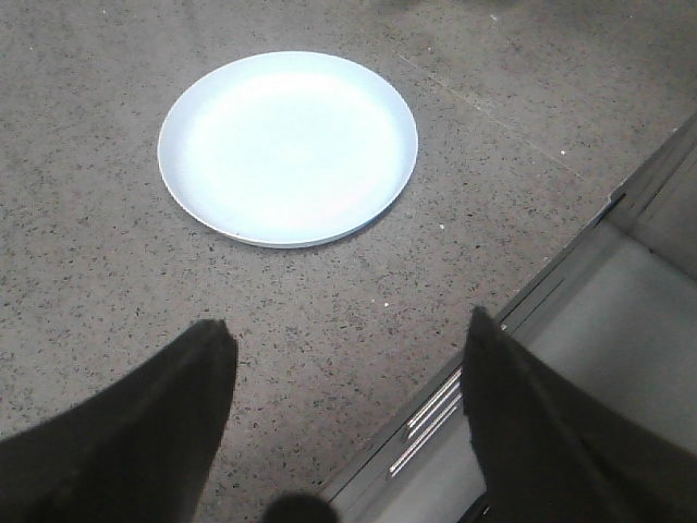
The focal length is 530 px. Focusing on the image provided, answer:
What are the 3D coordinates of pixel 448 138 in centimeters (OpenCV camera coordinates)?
(7.6, -7.5, 40.9)

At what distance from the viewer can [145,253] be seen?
35.1 cm

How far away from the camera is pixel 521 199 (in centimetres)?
37.8

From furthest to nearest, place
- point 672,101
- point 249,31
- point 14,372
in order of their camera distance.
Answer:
point 249,31 → point 672,101 → point 14,372

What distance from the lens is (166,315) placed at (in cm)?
32.7

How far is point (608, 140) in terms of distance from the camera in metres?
0.410

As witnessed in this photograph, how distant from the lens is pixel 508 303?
1.100 ft

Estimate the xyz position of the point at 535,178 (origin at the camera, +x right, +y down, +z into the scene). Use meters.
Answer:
(0.135, -0.043, 0.389)

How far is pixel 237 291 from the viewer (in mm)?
336

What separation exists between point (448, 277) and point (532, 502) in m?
0.260

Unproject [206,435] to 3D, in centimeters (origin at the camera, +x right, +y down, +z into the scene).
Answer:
(-2.8, 3.8, 10.3)

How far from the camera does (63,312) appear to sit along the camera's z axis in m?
0.327

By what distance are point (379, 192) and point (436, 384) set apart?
0.437 feet

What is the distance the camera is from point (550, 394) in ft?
0.281

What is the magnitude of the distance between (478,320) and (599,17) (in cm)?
48.0

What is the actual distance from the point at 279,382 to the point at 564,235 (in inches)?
8.29

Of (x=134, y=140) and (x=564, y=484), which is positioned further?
(x=134, y=140)

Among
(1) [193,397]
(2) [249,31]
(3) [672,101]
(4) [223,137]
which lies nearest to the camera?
(1) [193,397]

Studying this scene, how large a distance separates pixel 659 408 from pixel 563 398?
1.274m

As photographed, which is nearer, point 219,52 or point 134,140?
point 134,140

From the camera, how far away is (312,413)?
295mm

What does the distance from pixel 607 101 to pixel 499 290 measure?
205mm

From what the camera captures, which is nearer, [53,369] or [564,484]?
[564,484]
